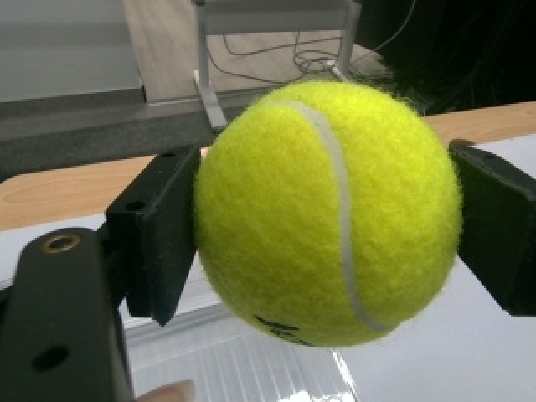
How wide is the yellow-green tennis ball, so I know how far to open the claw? 6.6 cm.
